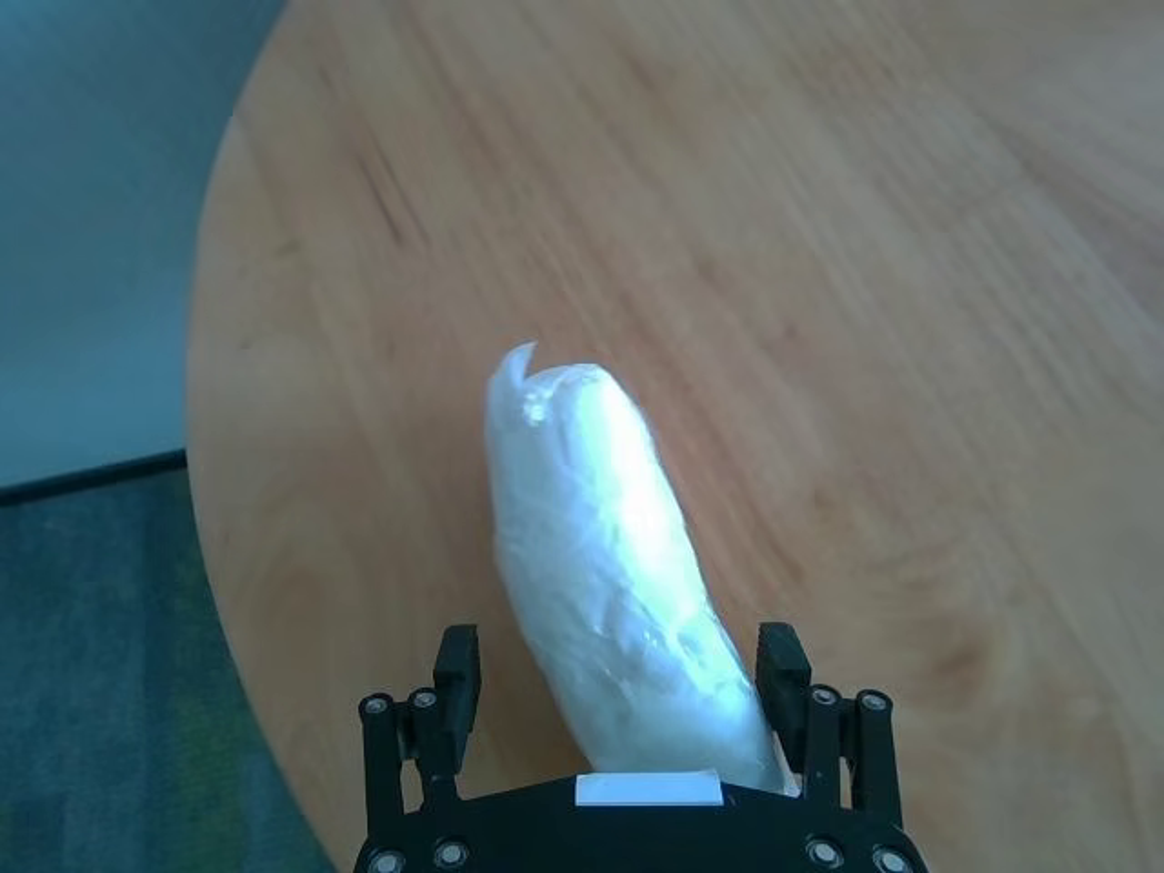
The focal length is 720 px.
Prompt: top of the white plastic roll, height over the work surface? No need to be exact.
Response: around 5 centimeters

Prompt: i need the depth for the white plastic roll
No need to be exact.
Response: around 15 centimeters

